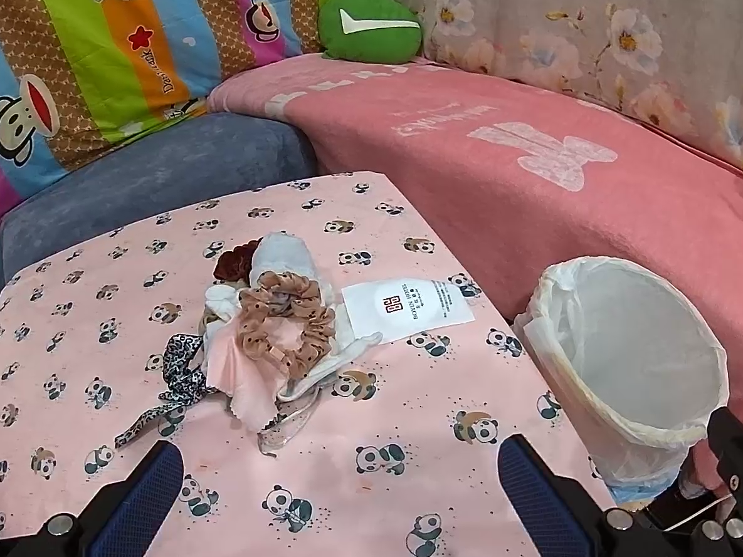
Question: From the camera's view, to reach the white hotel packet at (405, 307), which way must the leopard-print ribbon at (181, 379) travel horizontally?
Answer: right

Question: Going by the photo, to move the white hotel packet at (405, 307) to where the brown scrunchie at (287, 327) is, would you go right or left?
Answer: left

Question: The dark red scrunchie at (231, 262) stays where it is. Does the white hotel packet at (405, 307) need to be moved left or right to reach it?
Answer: left

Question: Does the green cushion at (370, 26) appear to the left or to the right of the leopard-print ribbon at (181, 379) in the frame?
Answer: right

